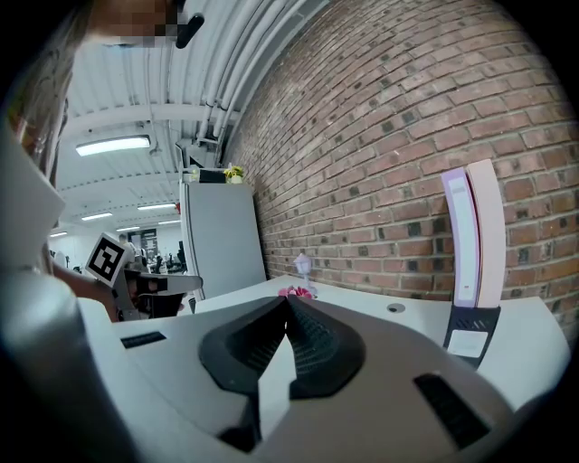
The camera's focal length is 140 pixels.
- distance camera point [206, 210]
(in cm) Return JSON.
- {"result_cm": 88.1}
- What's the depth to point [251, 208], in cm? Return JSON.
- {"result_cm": 109.8}
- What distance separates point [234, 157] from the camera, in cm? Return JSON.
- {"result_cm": 170.7}
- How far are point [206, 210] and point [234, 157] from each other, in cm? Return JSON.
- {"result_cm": 120.1}
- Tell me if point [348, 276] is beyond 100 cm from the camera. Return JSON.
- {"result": false}
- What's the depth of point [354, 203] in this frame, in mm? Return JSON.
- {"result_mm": 504}
